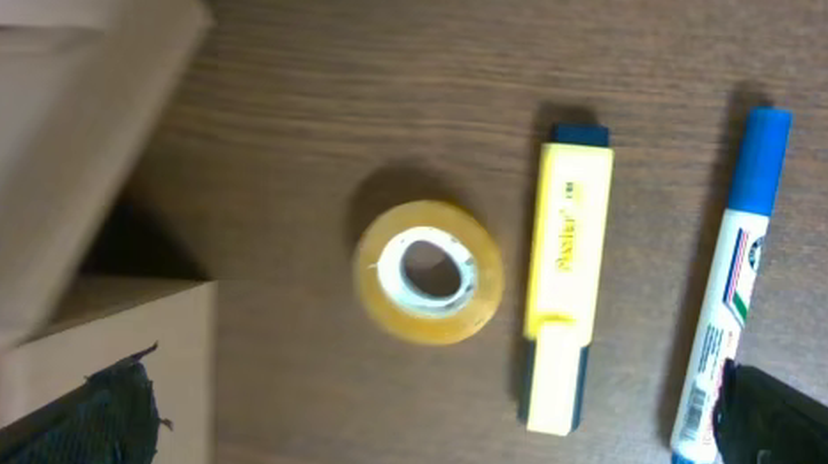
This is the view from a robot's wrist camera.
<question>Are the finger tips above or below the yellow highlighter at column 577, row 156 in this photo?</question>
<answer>below</answer>
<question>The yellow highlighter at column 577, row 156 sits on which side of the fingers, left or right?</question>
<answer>right</answer>
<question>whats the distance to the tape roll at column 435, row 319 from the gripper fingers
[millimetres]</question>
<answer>about 126 millimetres</answer>
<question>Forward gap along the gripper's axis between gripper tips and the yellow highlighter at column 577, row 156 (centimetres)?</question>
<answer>about 13 centimetres</answer>
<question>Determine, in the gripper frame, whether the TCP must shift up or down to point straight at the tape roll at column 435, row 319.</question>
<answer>down</answer>
